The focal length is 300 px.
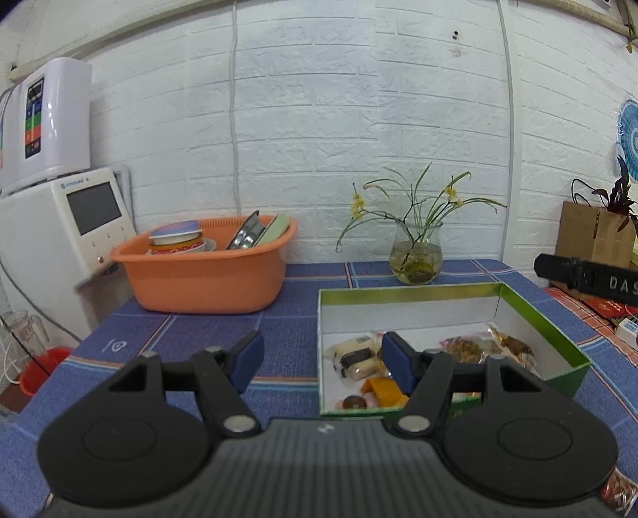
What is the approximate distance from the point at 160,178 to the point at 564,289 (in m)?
1.108

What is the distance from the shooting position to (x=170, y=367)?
8.6cm

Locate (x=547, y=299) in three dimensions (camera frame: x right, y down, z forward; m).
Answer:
(0.434, 0.068, 0.470)

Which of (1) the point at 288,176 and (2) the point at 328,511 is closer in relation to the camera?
(2) the point at 328,511

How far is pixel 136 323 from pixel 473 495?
527 mm

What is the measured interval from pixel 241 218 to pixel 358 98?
0.368 meters

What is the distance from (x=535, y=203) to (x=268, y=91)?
72.1cm

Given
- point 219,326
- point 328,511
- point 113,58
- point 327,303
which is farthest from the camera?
point 113,58

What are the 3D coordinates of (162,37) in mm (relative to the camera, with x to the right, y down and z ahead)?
(-405, -553, 475)

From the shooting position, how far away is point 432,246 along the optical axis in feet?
1.825

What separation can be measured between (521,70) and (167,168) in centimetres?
92.0

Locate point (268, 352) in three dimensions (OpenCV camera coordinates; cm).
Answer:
(-7.8, 11.4, 37.1)

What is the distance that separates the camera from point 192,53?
0.503 m

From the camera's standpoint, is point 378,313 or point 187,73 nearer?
point 378,313

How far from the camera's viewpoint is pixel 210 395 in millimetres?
69

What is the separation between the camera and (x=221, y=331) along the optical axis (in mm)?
417

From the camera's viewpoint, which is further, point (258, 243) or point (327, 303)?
point (258, 243)

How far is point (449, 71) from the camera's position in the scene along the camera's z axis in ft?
1.758

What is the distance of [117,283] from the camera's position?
23.50 inches

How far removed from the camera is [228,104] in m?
0.558

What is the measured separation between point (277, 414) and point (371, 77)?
2.092 ft

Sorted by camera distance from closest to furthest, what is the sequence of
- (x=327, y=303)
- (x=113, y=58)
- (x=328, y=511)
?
(x=328, y=511) < (x=327, y=303) < (x=113, y=58)

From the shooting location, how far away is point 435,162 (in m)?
0.614
